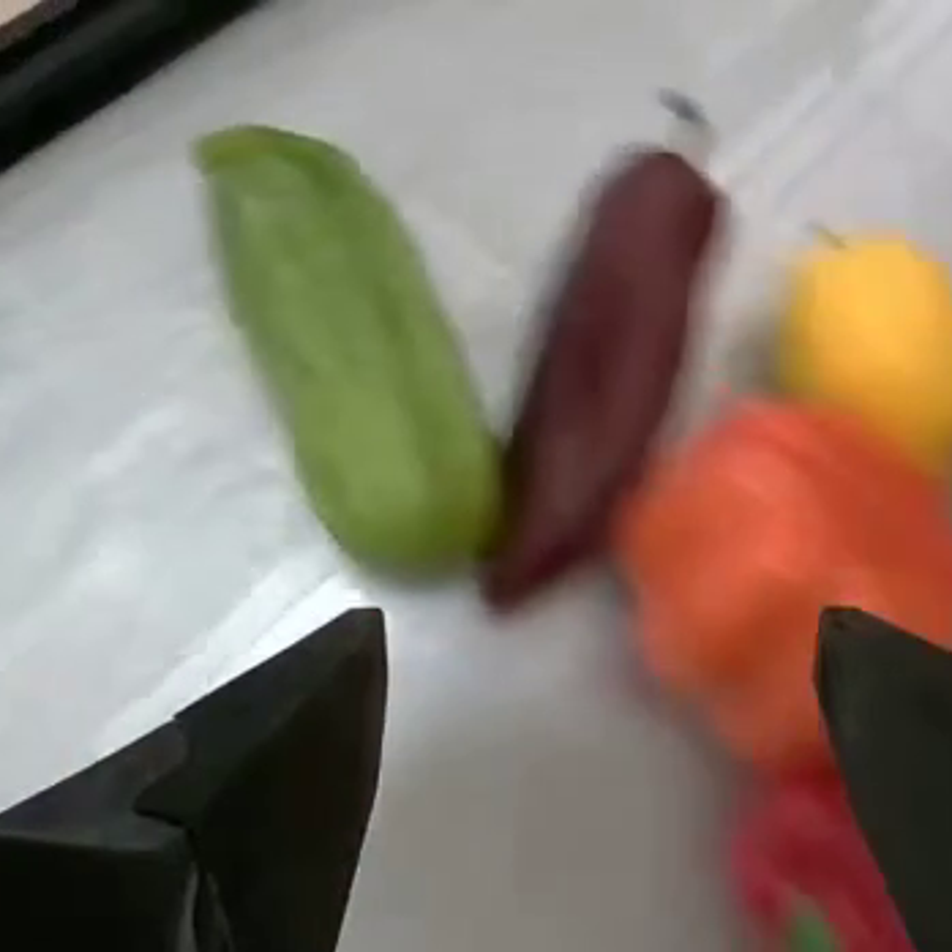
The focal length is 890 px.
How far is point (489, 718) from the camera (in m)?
0.23
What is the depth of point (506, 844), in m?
0.22
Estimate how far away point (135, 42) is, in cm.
24.5
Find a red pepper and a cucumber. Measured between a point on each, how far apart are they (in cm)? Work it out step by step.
Red pepper: pixel (806, 874), depth ≈ 18.7 cm
Cucumber: pixel (334, 301), depth ≈ 19.9 cm
Offset in the image plane ≈ 16.2 cm
Depth offset = 19.9 - 18.7 = 1.2 cm
Total distance = √(offset in the image plane² + depth offset²) = √(16.2² + 1.2²) = 16.2 cm
